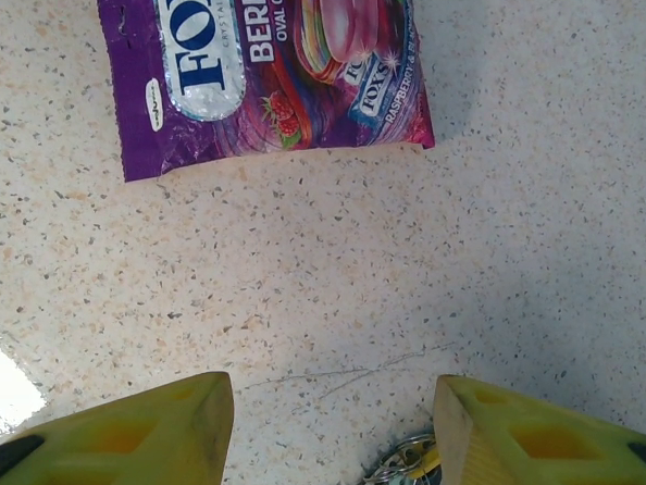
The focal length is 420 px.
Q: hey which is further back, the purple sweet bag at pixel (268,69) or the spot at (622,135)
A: The spot at (622,135)
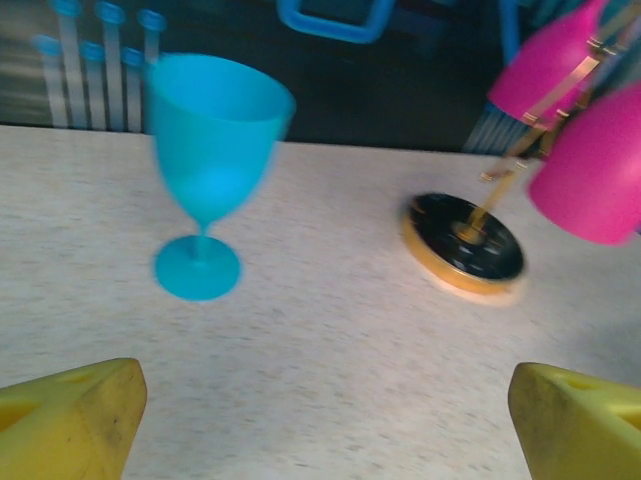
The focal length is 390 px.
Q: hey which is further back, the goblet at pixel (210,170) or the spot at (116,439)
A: The goblet at pixel (210,170)
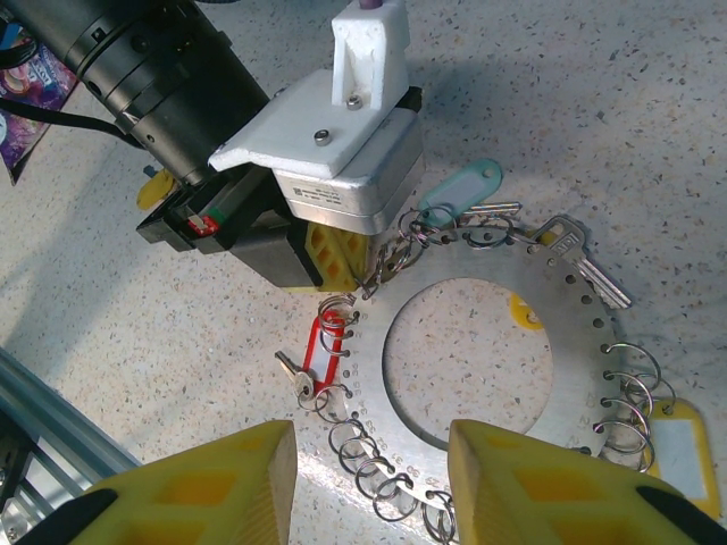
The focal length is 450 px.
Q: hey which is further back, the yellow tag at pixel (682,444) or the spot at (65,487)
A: The spot at (65,487)
